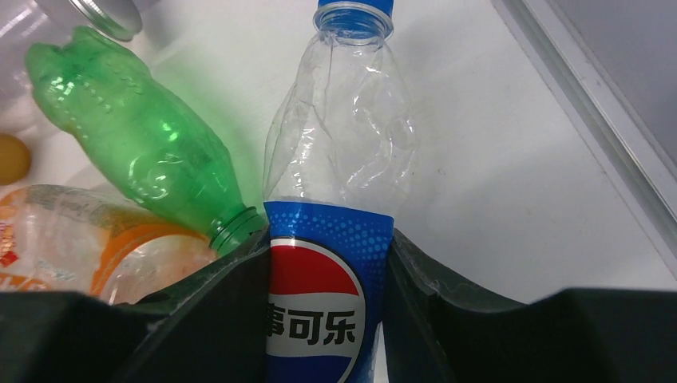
camera depth of the spot at pixel (x=76, y=219) (cm):
18.9
the spot at pixel (x=526, y=191)–the spot at pixel (x=76, y=219) distance (cm):
23.9
closer to viewer the spot at pixel (x=447, y=234) vs the spot at pixel (x=268, y=298):
spot at pixel (x=268, y=298)
the spot at pixel (x=526, y=191) depth (from camera) (cm):
17.2
d(the spot at pixel (x=268, y=298), the spot at pixel (x=156, y=227)) (cm):
12.4
camera-to-spot at pixel (x=156, y=227) distance (cm):
17.2
depth at the spot at pixel (x=156, y=228) (cm):
17.1
